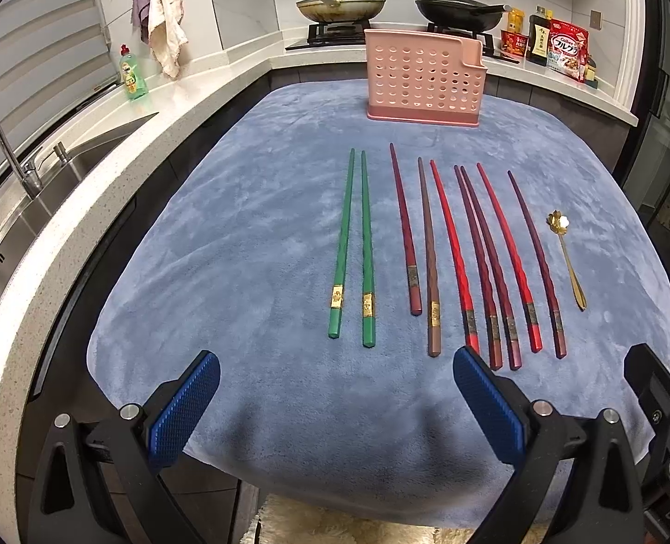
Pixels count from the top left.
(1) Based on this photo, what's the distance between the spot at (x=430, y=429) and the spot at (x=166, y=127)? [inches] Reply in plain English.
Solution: ~19.2 in
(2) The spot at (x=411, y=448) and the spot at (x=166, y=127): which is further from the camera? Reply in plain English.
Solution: The spot at (x=166, y=127) is more distant.
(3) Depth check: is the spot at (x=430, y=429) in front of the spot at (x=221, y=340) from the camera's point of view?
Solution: yes
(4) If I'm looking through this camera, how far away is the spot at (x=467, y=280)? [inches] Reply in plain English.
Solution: 8.2 in or so.
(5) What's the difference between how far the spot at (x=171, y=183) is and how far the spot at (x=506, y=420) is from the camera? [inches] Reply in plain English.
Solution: 13.0 in, approximately.
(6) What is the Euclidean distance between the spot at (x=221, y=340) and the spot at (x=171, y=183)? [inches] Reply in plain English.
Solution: About 13.1 in.
